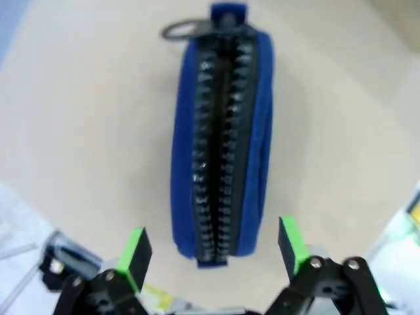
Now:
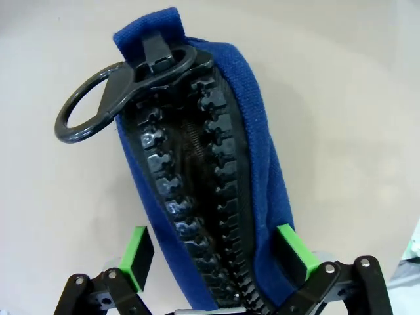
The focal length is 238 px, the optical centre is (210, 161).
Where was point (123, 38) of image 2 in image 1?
[214, 7]
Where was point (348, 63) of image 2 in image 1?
[349, 85]
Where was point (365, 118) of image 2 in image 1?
[349, 129]
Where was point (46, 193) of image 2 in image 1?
[102, 86]
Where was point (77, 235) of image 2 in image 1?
[108, 125]
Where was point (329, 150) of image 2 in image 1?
[313, 139]
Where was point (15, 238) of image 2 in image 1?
[53, 113]
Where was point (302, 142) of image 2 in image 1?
[295, 123]
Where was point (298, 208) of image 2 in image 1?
[276, 171]
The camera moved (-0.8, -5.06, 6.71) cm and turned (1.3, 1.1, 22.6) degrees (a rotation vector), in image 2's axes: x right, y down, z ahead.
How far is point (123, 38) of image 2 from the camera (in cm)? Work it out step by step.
Same point in image 1: (214, 7)
Lens distortion: too large to triangulate
Estimated depth: about 8.0 cm
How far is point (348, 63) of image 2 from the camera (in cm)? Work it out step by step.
Same point in image 1: (349, 85)
Lens distortion: too large to triangulate
Estimated depth: about 16.5 cm
